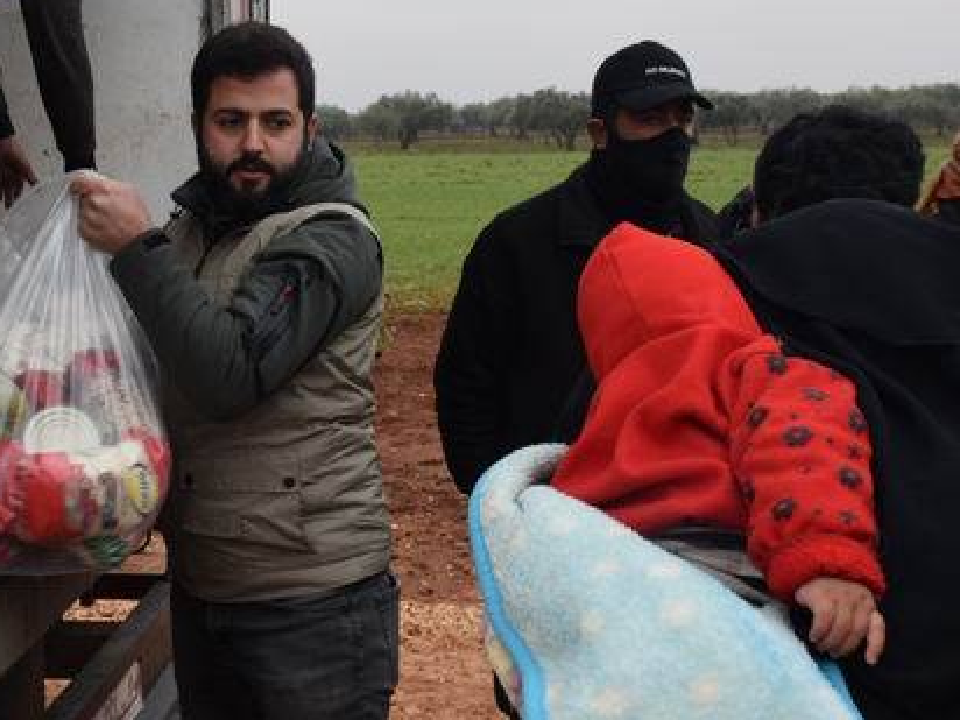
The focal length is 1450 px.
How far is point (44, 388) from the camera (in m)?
2.02
